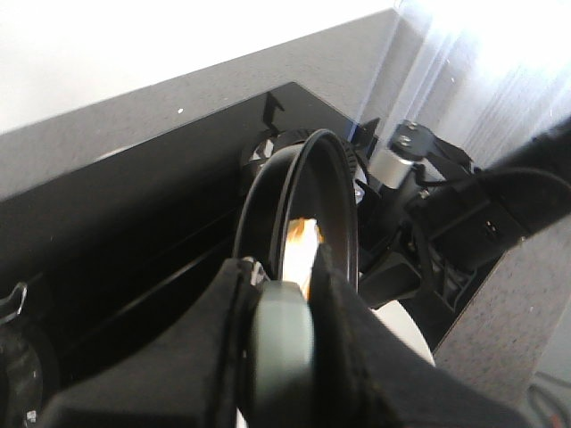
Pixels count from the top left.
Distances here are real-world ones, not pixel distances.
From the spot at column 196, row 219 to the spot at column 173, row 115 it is 207 millimetres.
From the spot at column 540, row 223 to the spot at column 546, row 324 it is 272 millimetres.
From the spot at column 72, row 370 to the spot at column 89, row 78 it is 370 millimetres.
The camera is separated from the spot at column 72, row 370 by 359 millimetres.
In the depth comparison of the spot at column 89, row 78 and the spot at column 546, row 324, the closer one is the spot at column 546, row 324.
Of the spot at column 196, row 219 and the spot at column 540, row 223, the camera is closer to the spot at column 540, row 223.
